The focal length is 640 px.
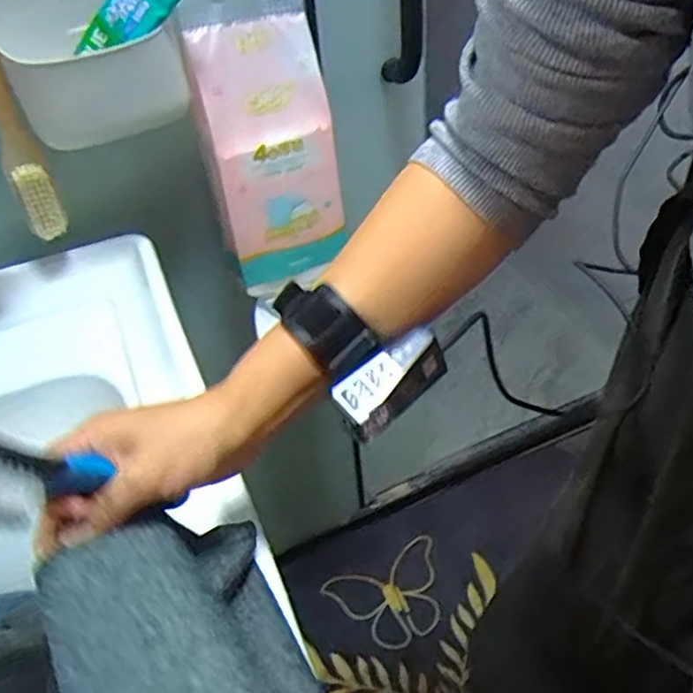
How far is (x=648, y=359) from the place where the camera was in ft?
1.709

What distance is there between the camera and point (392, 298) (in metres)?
0.369

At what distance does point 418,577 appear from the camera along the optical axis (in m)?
1.231

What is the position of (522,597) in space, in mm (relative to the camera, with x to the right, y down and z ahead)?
(279, 395, 1029)

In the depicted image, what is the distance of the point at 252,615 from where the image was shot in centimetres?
38.2

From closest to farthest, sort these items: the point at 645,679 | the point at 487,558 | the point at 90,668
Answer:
the point at 90,668
the point at 645,679
the point at 487,558

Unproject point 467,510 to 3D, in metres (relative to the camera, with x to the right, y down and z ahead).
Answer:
(0.244, 0.330, 1.308)

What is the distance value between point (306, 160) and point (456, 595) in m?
0.871

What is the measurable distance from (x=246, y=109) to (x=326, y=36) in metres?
0.134

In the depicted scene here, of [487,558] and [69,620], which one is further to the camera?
[487,558]

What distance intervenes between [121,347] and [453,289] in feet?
1.557

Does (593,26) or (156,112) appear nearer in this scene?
(593,26)

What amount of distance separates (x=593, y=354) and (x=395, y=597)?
0.769m

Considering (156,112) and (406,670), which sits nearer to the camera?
(156,112)

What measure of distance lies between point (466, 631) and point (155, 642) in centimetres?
96.1

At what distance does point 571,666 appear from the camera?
93.2cm

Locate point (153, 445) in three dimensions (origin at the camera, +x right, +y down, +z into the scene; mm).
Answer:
(-101, 52, 341)

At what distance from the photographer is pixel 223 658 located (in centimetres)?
29.7

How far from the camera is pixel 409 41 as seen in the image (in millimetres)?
693

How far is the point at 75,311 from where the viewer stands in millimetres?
669

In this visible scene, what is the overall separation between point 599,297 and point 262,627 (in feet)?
4.637

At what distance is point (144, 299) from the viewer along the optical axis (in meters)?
0.716

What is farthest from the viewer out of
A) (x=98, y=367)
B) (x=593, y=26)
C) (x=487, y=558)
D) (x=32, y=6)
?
(x=487, y=558)
